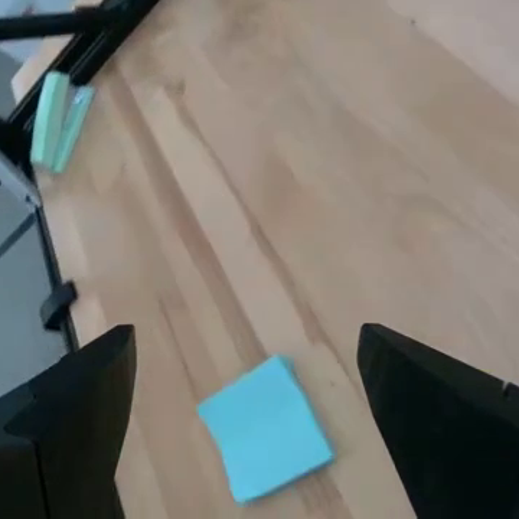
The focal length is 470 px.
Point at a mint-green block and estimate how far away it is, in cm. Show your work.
Pixel: (52, 98)
Edge pixels: (40, 164), (58, 73)
Size in the image = sqrt((58 - 40)**2 + (164 - 73)**2) = 93 px
Actual size ~ 11.3 cm
Depth = focal length * actual size / size in the image = 470 * 11.3 / 93 = 57.1 cm
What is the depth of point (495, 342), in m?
0.27
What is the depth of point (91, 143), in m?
0.58
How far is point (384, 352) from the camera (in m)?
0.09
